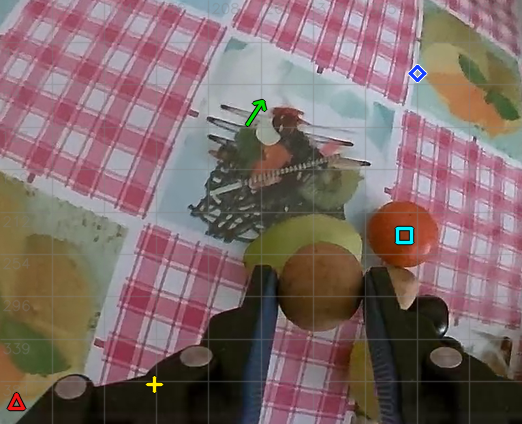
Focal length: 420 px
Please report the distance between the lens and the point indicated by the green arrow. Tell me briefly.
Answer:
Estimated at 227 mm.
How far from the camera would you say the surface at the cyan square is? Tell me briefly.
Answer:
199 mm from the camera.
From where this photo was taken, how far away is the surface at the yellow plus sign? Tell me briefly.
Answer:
73 mm from the camera.
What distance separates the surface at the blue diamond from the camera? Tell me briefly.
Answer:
Close to 262 mm.
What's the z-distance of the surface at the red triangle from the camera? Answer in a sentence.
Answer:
Its depth is about 155 mm.
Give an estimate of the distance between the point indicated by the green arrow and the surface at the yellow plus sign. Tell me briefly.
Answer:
Best guess: 182 mm.
